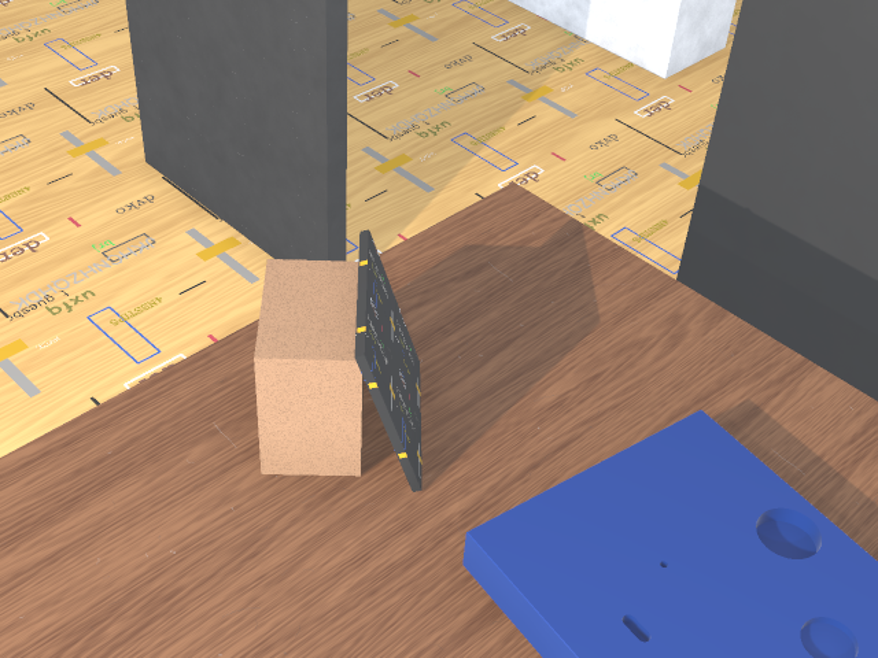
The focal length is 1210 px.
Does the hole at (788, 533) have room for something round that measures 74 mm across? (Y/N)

N

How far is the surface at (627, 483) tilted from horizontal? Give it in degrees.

about 0°

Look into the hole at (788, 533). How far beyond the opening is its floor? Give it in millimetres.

about 11 mm

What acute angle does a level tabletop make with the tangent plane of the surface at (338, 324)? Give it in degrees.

about 0°

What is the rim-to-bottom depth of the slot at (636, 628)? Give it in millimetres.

about 7 mm

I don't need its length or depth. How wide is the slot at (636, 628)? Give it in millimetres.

about 7 mm

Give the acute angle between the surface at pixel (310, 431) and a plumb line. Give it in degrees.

about 0°

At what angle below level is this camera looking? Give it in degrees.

about 41°

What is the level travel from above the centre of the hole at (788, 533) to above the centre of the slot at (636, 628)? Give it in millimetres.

about 108 mm

